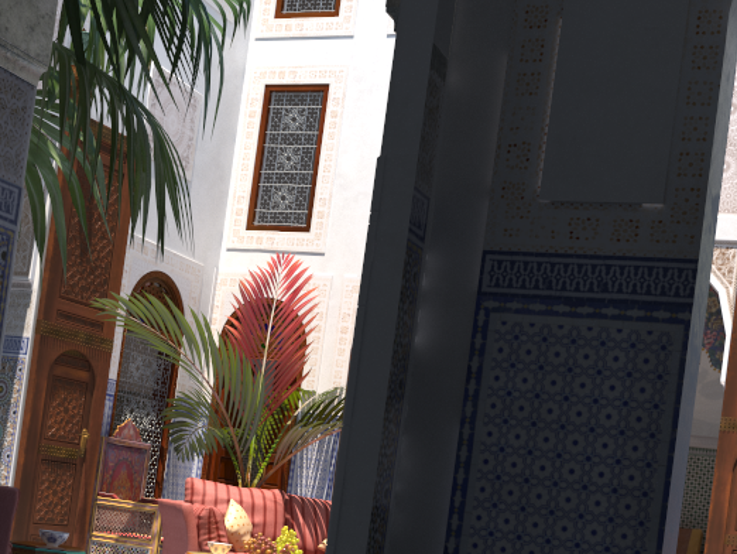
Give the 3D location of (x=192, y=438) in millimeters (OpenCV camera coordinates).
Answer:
(-1108, 1017, 7782)

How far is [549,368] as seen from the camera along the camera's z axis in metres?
2.50

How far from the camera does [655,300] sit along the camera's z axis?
8.02 ft

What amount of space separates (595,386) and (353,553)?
594 mm

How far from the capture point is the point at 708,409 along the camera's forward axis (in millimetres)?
9120

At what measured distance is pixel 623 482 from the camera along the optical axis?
7.82 ft

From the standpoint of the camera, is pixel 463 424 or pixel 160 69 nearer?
pixel 463 424

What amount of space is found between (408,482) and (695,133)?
91 cm

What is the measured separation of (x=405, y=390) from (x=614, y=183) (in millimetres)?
601

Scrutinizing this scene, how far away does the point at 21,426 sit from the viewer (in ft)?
21.5

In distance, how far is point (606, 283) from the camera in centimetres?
249

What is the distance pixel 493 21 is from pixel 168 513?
162 inches

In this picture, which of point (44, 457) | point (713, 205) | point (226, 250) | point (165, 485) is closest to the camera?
point (713, 205)

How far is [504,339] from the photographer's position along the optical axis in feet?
8.37

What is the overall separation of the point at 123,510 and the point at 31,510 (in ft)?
1.85

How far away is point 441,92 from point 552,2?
29 cm

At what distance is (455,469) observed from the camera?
2529 millimetres

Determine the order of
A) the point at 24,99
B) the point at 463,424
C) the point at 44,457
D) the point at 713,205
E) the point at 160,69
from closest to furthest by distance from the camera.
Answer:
1. the point at 713,205
2. the point at 463,424
3. the point at 24,99
4. the point at 160,69
5. the point at 44,457

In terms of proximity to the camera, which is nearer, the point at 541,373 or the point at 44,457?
the point at 541,373

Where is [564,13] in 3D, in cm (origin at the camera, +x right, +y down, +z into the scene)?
(40, -53, 266)

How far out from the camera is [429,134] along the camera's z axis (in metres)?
2.67

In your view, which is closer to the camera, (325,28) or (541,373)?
(541,373)

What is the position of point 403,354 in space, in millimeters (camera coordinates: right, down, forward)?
(73, 161, 2596)
